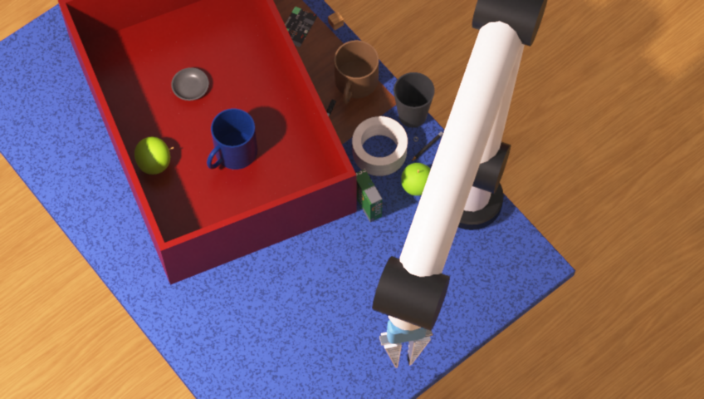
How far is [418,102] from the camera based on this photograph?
3390mm

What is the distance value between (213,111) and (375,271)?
488 mm

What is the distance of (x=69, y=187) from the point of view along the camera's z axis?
3.33 meters

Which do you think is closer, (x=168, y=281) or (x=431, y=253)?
(x=431, y=253)

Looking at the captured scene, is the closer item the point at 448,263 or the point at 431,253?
the point at 431,253

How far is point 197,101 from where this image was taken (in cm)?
340.4

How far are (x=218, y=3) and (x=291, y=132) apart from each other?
34.9cm

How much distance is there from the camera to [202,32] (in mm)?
3474

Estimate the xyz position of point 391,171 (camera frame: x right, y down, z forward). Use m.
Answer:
(0.080, -0.056, 3.326)

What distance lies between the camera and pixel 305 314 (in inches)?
126.19

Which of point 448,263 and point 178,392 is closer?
point 448,263

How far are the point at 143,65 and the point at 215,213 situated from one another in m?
0.38

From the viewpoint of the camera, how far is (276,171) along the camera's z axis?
131.27 inches

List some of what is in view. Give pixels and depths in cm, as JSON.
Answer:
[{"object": "card", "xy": [300, 25], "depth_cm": 348.3}, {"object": "block", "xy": [335, 21], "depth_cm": 346.0}]

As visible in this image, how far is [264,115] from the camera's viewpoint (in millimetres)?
3390

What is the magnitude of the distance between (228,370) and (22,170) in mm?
610

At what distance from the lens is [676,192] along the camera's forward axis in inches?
167.91

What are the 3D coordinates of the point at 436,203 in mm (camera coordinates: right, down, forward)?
(143, 6, 2781)
